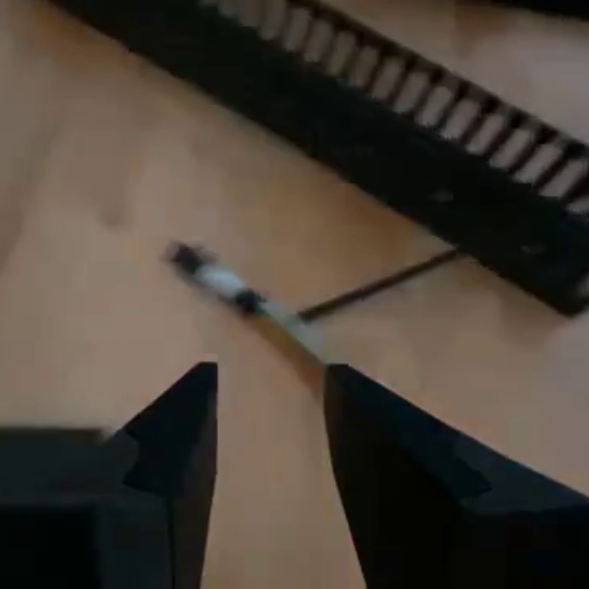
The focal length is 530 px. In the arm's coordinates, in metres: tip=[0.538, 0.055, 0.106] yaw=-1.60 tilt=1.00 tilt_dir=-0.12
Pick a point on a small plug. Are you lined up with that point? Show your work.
Small plug: at (221, 282)
Going straight down, the gripper lands at: (216, 511)
Gap right in the image ≈ 0.000 m
Gap up in the image ≈ 0.095 m
Image right, in the arm's axes = (cos(yaw), sin(yaw)) = (cos(-1.60), sin(-1.60)) = (-0.029, -1.000)
Image up, in the arm's axes = (-sin(yaw), cos(yaw)) = (1.000, -0.029)
Move = gap right * image right + gap up * image up = 0.000 * (-0.029, -1.000) + 0.095 * (1.000, -0.029) = (0.095, -0.003) m
Target = tip + move = (0.538, 0.055) + (0.095, -0.003) = (0.633, 0.052) m
Distance to move = sqrt(0.095^2 + (-0.003)^2) = 0.095 m
Lined up (within 0.02 m)? 0.095 >= 0.02, so no
